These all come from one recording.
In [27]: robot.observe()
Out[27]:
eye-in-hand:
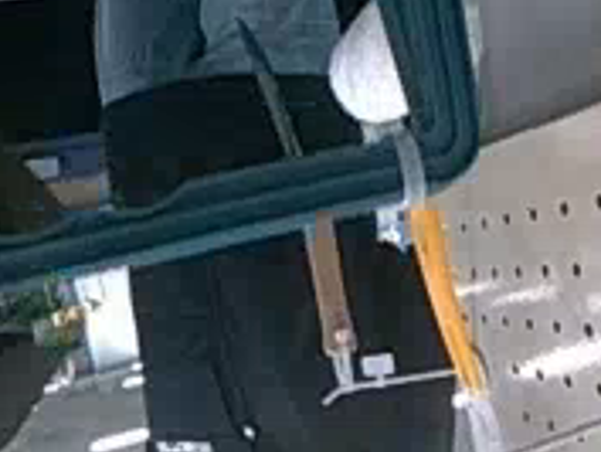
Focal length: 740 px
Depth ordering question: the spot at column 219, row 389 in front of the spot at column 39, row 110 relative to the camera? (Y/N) Y
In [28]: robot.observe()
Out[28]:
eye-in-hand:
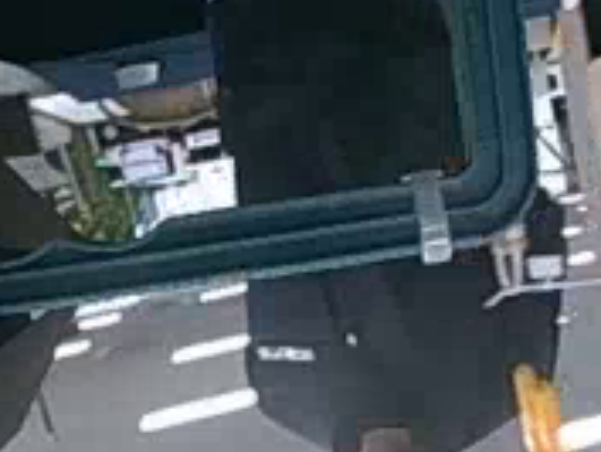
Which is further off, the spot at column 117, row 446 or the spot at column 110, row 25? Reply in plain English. That would be the spot at column 117, row 446.
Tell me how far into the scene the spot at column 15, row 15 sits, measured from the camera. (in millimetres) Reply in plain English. Maybe 1479 millimetres.
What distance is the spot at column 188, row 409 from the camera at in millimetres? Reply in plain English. I'd estimate 4925 millimetres.
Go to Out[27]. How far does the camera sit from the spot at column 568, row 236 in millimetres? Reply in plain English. Looks like 328 millimetres.
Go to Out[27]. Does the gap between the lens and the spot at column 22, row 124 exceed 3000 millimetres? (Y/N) N
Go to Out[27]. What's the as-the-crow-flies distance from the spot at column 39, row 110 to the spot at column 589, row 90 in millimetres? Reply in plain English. I get 1307 millimetres.
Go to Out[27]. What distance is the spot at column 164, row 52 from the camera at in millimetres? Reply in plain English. About 1040 millimetres from the camera.
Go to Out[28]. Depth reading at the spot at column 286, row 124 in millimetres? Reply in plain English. I'd estimate 955 millimetres.
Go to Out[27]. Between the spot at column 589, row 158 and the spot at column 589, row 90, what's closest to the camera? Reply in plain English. The spot at column 589, row 158, by the look of it.
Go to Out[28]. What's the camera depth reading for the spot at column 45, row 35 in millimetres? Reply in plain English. 1477 millimetres.
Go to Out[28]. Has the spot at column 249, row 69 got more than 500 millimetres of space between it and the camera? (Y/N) Y
